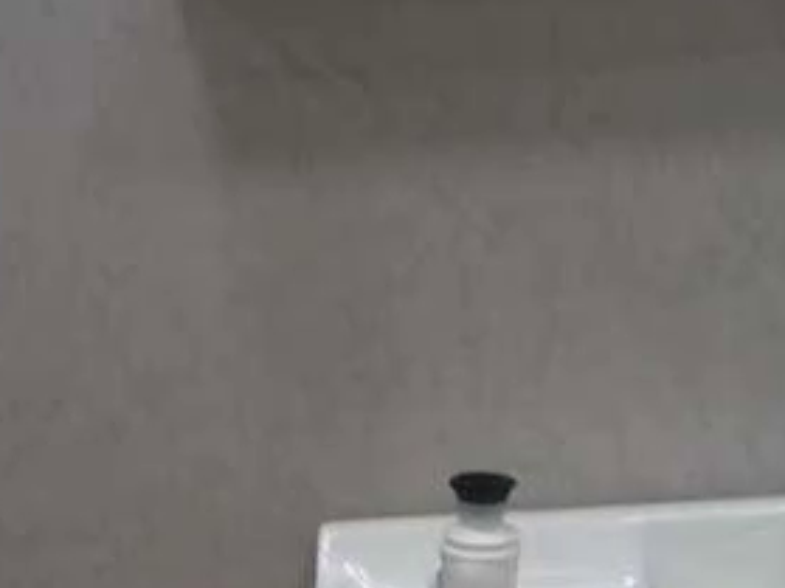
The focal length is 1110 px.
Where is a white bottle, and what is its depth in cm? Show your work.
Pixel: (482, 547)
Endpoints: (440, 571), (516, 574)
Size in the image = sqrt((516 - 440)^2 + (574 - 571)^2) = 76 px
Physical size: about 3.6 cm
Distance = focal length * physical size / size in the image = 1110 * 3.6 / 76 = 52.6 cm
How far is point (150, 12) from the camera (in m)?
0.68
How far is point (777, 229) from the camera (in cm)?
72.1
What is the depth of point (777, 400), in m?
0.74
